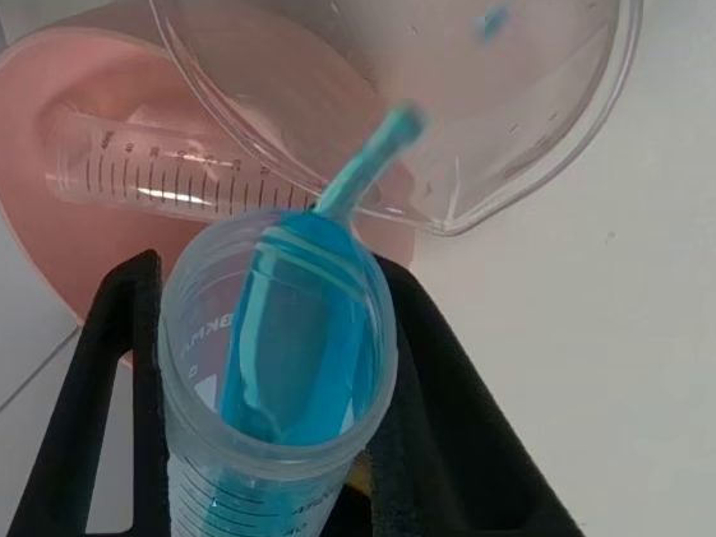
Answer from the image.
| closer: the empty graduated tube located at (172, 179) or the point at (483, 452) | The point at (483, 452). |
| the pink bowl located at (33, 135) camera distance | 274 millimeters. |
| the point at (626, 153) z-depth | 254 millimeters. |
